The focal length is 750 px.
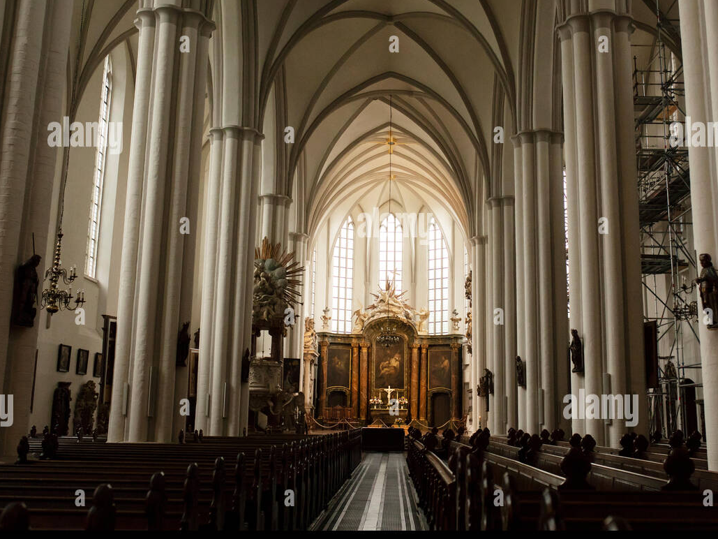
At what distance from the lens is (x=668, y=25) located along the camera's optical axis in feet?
45.7

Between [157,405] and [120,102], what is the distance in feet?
35.3

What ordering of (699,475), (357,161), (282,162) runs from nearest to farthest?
(699,475)
(282,162)
(357,161)

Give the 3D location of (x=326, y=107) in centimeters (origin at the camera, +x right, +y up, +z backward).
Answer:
(-96, 488, -2276)

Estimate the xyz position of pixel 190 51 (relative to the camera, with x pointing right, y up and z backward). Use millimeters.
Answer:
(-2414, 3138, -10914)

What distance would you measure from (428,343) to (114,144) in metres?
20.2

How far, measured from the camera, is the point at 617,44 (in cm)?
1100

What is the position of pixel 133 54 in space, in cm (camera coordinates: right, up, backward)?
(-545, 522, -1846)

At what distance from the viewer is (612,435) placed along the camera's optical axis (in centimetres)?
970

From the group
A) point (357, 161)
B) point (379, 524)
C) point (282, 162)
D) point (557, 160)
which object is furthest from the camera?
point (357, 161)

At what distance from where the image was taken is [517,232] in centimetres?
1561

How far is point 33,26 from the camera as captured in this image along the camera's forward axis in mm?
6355

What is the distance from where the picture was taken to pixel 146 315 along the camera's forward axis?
389 inches

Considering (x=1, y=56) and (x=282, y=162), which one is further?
(x=282, y=162)

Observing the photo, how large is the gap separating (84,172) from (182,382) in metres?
8.37

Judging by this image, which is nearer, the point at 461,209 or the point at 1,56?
the point at 1,56

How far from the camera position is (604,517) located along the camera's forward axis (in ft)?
9.56

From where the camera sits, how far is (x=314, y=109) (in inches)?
881

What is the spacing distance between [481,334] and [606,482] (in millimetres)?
18896

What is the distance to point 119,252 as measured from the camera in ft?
60.3

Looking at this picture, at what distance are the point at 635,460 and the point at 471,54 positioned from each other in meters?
15.4

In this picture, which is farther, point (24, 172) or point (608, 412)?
point (608, 412)

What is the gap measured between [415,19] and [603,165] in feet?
36.8
